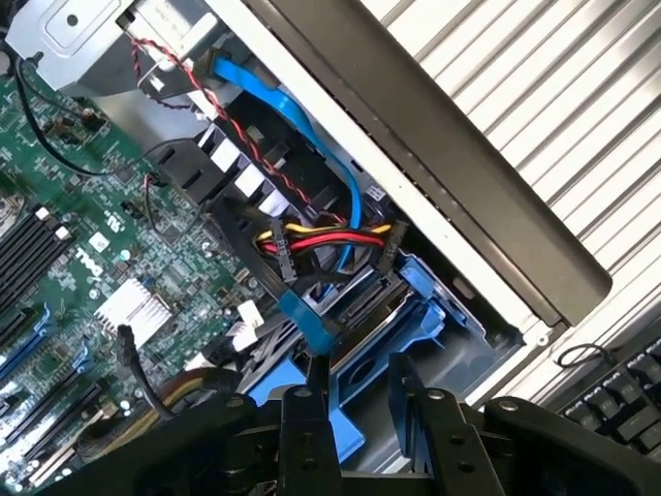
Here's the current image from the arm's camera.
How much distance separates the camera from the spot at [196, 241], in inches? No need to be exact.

roughly 13 inches

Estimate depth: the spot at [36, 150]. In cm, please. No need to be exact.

roughly 32 centimetres

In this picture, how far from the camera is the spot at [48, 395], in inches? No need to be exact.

roughly 13 inches

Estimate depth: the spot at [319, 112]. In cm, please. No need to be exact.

roughly 17 centimetres

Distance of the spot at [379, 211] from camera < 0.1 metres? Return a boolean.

false

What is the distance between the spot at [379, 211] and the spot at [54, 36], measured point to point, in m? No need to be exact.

roughly 0.21 metres

